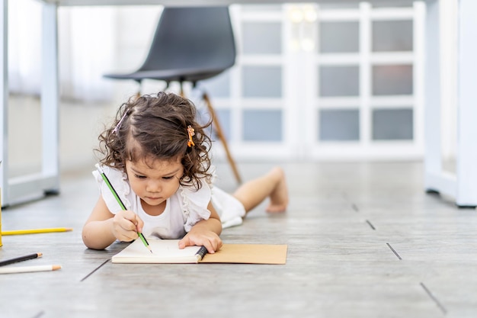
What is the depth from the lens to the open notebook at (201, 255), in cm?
115.7
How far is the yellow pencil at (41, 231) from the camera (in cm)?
147.4
